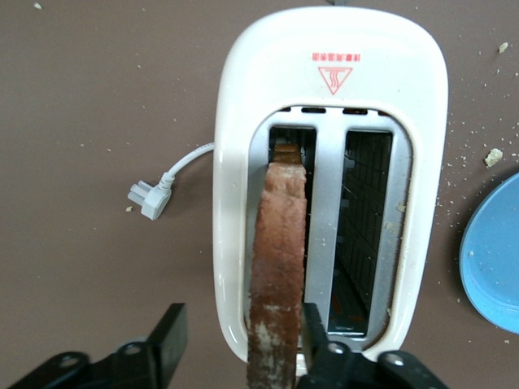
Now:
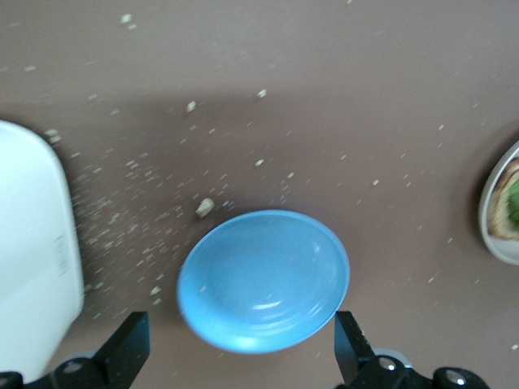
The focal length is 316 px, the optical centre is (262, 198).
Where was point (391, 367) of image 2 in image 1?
on the gripper
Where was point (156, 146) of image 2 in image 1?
[457, 90]
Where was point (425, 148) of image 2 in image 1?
out of view
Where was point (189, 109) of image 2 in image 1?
[499, 51]
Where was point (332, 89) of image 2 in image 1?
out of view
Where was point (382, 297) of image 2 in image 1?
out of view
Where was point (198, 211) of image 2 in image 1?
[485, 161]
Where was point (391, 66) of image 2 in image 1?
out of view
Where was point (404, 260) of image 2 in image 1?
out of view
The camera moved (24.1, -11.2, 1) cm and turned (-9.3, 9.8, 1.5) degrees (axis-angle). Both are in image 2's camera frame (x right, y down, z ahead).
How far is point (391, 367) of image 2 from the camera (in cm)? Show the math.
In image 1: it moves with the camera, so can't triangulate
Depth by eye ≈ 10.1 cm
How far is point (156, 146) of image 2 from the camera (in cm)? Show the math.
In image 1: (457, 90)
Lens distortion: small
With the camera's turn undone = (457, 90) rotated by (9.3, -9.8, -1.5) degrees = (396, 37)
Shift in x = 396 - 156 = 240 px
Pixels from centre = 396 - 262 = 134 px
Depth = (focal length · move right - pixels from centre · move ahead) / shift = (316 · 24.1 - 134 · 1) / 240 = (7615.6 - 134) / 240 = 7481.6 / 240 = 31.2 cm
